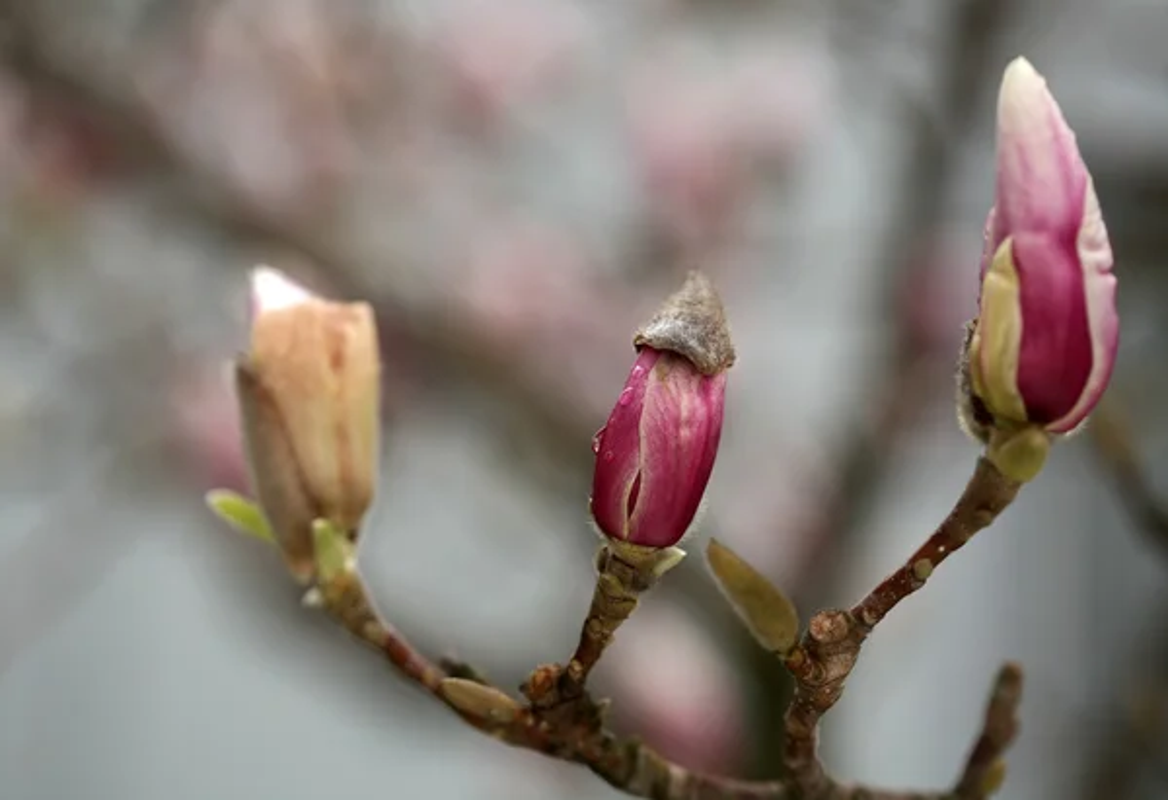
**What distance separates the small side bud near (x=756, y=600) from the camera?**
Roughly 12.7 in from the viewpoint.

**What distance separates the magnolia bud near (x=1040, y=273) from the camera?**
Roughly 11.6 in from the viewpoint.

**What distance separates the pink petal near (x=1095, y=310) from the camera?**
Roughly 11.7 in from the viewpoint.

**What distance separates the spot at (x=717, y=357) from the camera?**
Roughly 12.2 in from the viewpoint.

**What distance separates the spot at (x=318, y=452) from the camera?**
Roughly 13.9 in from the viewpoint.

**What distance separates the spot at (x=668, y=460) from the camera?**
Roughly 12.3 in from the viewpoint.

